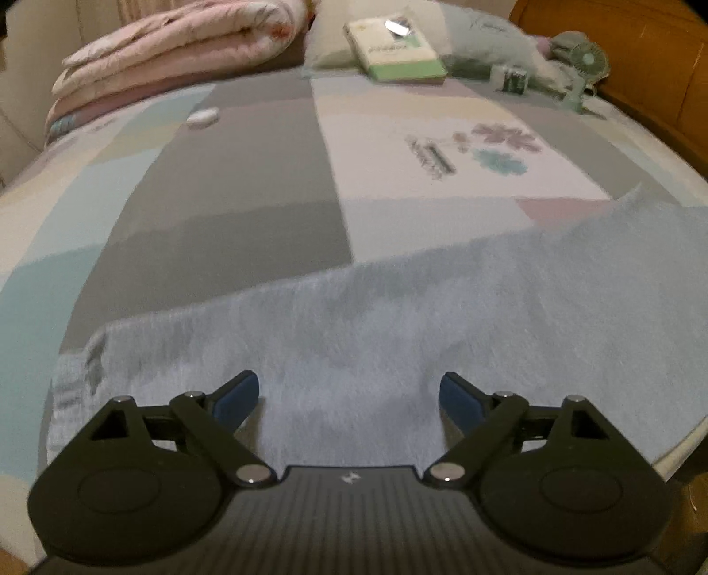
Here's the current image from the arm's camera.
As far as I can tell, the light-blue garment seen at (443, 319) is 18.7 cm from the camera.
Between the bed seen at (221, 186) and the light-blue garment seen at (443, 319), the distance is 25.1 cm.
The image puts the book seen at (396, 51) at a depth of 57.6 cm.
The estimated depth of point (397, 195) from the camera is 28.3 cm.
